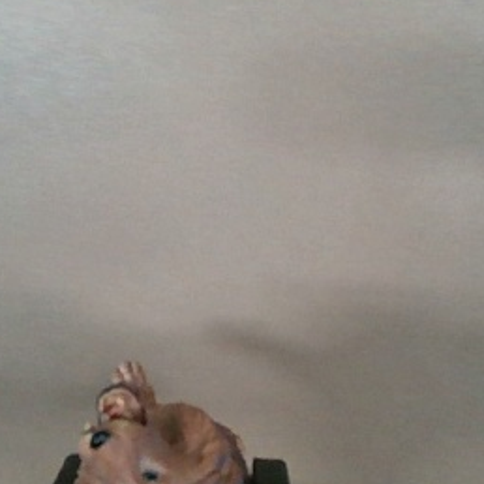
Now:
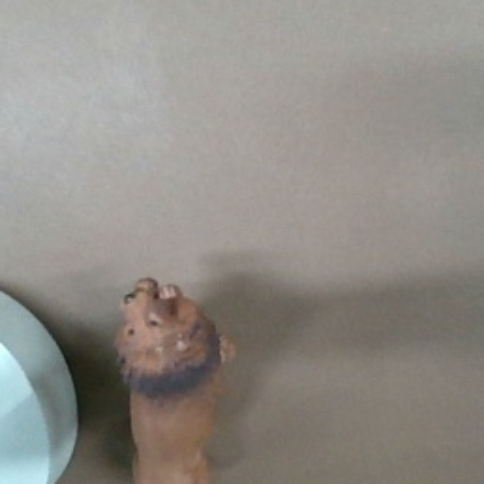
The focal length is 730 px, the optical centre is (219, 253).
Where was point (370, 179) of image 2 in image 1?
[111, 239]
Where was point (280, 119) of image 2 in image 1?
[9, 150]
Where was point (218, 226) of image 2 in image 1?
out of view
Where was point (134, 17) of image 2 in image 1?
out of view
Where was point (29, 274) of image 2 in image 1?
out of view
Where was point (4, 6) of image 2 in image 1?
out of view
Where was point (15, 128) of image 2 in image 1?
out of view
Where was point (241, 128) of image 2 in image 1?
out of view
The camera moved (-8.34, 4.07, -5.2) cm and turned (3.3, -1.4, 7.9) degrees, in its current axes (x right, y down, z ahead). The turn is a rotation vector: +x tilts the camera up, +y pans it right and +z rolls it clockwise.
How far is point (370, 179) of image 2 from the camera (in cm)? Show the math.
In image 1: (111, 239)
Lens distortion: small
With the camera's turn undone = (111, 239) rotated by (-3.3, 1.4, -7.9) degrees = (131, 295)
Shift in x = 131 - 370 = -239 px
Pixels from centre = 131 - 219 = -88 px
Depth = (focal length × move right - pixels from centre × move ahead) / shift = (730 × (-8.34) - (-88) × (-5.2)) / (-239) = (-6088.2 - 457.6) / (-239) = -6545.8 / (-239) = 27.4 cm
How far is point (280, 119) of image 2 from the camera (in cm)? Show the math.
In image 1: (9, 150)
Lens distortion: small
With the camera's turn undone = (9, 150) rotated by (-3.3, 1.4, -7.9) degrees = (20, 221)
Shift in x = 20 - 280 = -260 px
Pixels from centre = 20 - 219 = -199 px
Depth = (focal length × move right - pixels from centre × move ahead) / shift = (730 × (-8.34) - (-199) × (-5.2)) / (-260) = (-6088.2 - 1034.8) / (-260) = -7123 / (-260) = 27.4 cm
